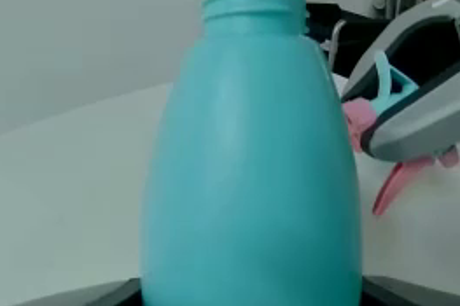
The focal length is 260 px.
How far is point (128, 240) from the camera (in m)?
0.185
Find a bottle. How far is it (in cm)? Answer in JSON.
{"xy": [252, 238], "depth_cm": 5.4}
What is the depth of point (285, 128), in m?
0.052
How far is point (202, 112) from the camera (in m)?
0.055
